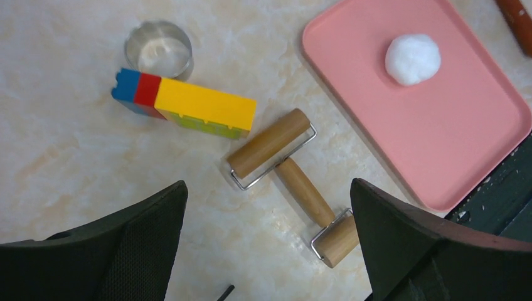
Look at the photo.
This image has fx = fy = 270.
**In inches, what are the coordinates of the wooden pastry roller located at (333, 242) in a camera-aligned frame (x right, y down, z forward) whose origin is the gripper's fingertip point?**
(2.8, 3.4, 6.2)

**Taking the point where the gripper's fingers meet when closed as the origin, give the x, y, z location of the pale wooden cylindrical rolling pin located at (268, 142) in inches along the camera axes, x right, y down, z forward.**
(-0.1, -1.1, 6.4)

